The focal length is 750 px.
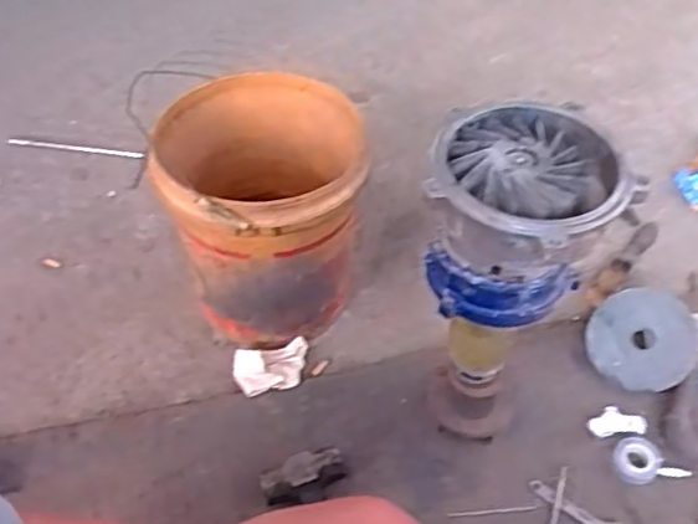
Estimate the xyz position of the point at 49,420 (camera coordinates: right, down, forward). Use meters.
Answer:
(-0.452, 0.238, 1.123)

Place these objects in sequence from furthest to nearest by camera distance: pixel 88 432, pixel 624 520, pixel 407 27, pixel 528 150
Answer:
pixel 407 27 → pixel 88 432 → pixel 624 520 → pixel 528 150

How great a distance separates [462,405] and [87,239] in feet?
2.611

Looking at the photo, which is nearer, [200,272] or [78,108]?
[200,272]

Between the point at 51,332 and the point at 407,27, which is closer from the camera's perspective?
the point at 51,332

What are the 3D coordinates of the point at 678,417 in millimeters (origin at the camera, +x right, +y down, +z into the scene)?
(479, 227, 1084)

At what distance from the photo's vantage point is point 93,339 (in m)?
1.248

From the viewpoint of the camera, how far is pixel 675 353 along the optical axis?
1134 millimetres

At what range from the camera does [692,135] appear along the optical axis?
1.588 meters

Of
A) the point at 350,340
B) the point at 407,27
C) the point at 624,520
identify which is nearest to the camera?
the point at 624,520

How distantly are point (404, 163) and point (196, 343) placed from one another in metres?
0.599

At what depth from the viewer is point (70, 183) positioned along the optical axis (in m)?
1.551

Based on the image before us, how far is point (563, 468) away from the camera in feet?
3.487

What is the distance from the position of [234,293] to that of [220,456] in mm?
241

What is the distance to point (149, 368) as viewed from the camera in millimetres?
1208

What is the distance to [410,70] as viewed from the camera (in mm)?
1713

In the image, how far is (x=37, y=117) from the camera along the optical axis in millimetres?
1715

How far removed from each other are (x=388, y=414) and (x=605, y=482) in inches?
12.64

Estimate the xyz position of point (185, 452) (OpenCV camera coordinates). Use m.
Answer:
(-0.242, 0.282, 1.104)

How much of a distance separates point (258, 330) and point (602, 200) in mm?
620

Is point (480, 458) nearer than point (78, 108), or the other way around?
point (480, 458)

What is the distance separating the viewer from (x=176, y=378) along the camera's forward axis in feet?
3.885

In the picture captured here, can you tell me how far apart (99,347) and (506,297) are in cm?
73.1
